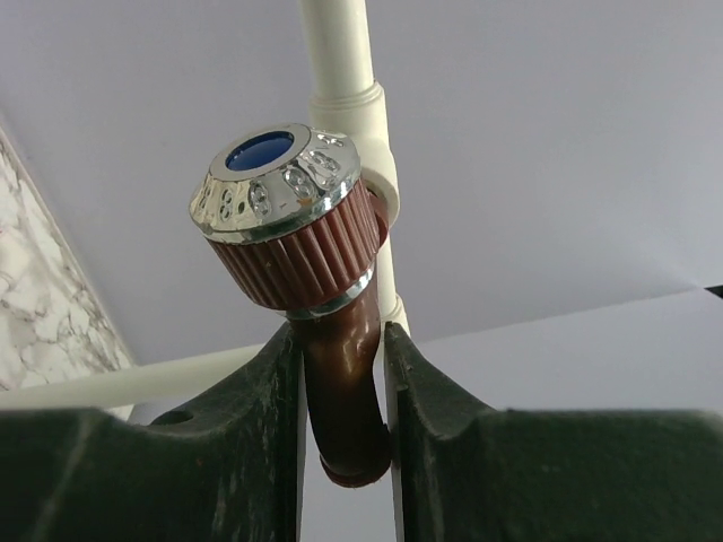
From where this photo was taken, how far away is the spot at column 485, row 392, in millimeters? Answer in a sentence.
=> The camera sees the spot at column 485, row 392 at a depth of 631mm.
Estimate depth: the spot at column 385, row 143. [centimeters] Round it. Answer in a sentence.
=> From the viewpoint of this photo, the spot at column 385, row 143 is 19cm away.
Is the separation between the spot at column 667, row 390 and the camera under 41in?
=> Yes
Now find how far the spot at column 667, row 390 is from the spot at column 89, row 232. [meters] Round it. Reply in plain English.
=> Straight-line distance, the spot at column 89, row 232 to the spot at column 667, row 390: 0.79m.
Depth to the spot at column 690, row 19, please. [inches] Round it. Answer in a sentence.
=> The spot at column 690, row 19 has a depth from the camera of 20in.
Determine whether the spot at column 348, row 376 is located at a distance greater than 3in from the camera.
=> Yes
